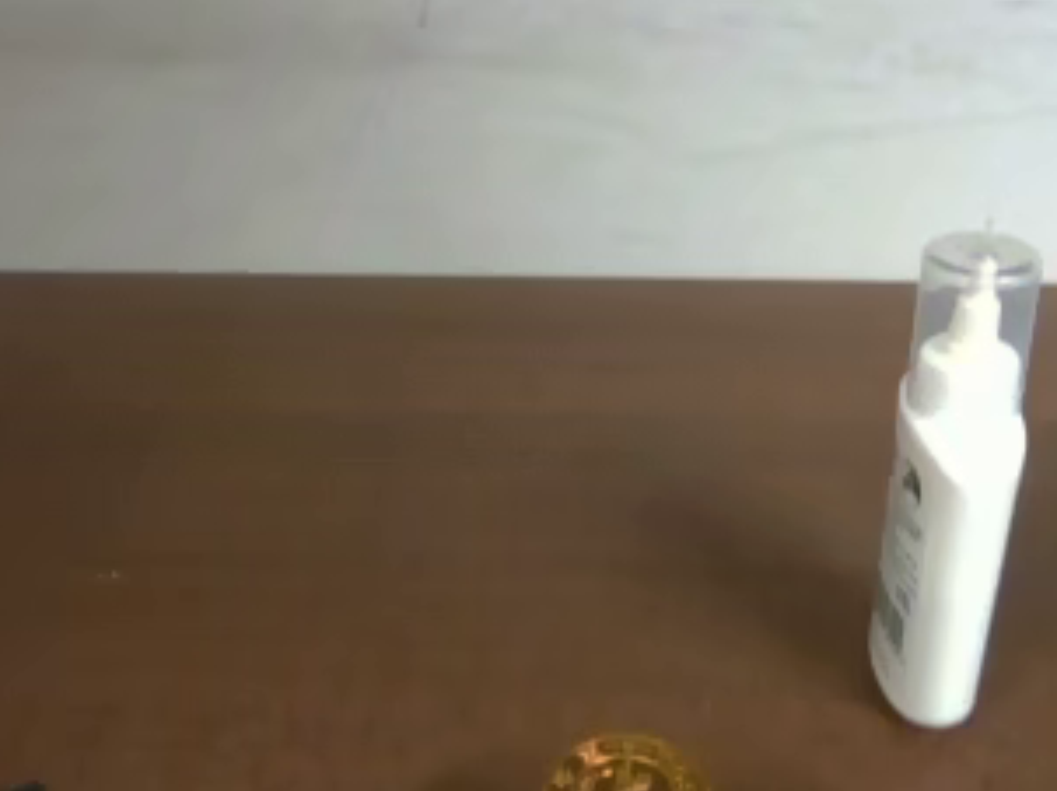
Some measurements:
Tell me if the white squeeze bottle is wider than 16 millimetres. Answer yes or no.
Answer: Yes.
